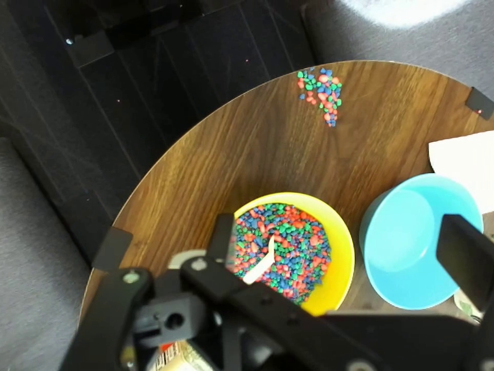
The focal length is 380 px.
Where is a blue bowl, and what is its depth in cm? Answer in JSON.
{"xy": [407, 242], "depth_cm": 53.4}
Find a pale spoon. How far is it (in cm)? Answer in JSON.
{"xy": [261, 266], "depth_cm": 41.4}
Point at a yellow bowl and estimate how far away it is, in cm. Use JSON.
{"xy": [338, 268], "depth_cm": 45.6}
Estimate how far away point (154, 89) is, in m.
1.368
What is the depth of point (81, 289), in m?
1.107
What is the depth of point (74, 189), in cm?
134.7
